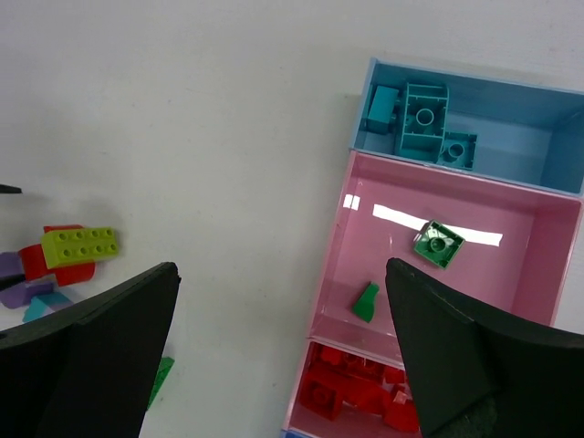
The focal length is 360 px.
[request] Would denying that the green brick at pixel column 439, row 244 is to the right of the yellow-green lego at pixel column 82, row 245 be a mistake?
[reply] yes
[request] Counting pixel columns from the left edge, does the yellow-green lego at pixel column 82, row 245 sit in a higher-numbered column than the green brick at pixel column 439, row 244?
[reply] no
